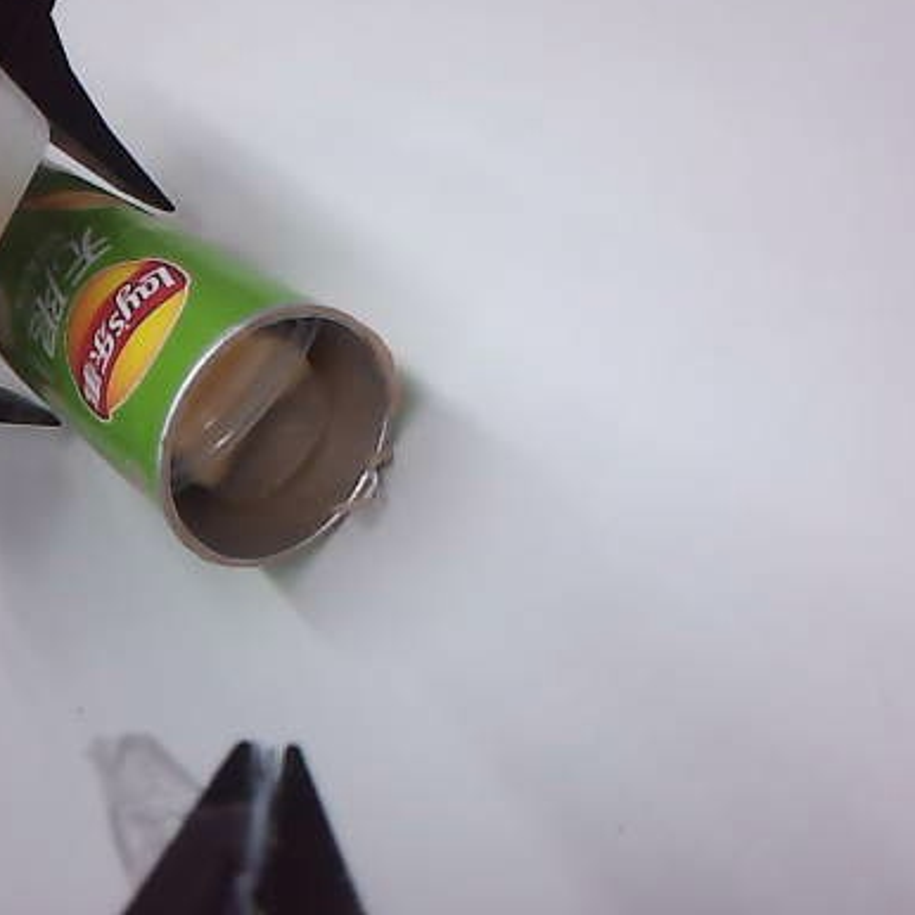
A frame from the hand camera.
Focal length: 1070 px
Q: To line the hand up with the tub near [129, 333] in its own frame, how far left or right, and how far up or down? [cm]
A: left 5.1 cm; down 5.1 cm
